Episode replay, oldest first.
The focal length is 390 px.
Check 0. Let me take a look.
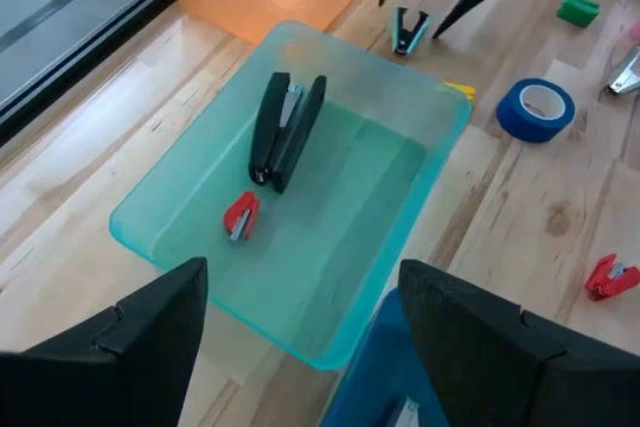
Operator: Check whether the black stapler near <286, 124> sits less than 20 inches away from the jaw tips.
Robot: yes
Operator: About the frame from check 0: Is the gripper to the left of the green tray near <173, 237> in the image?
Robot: no
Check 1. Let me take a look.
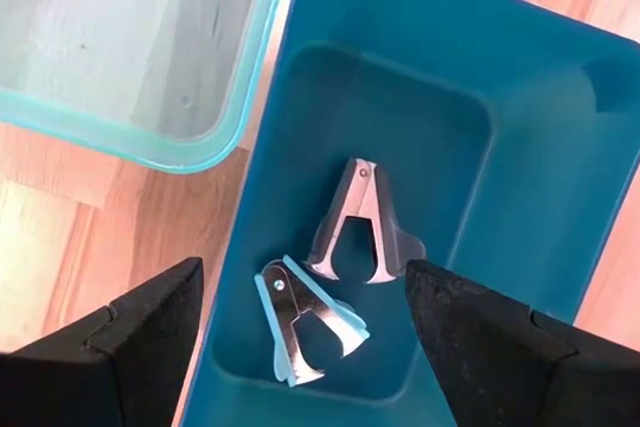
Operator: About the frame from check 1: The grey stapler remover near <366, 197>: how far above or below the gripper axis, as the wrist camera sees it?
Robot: Shift 0.2 inches up to line up.
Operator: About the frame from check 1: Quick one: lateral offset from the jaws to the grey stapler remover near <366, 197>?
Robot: For the grey stapler remover near <366, 197>: 1.3 inches to the right.
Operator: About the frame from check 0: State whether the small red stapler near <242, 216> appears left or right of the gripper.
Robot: The answer is left.
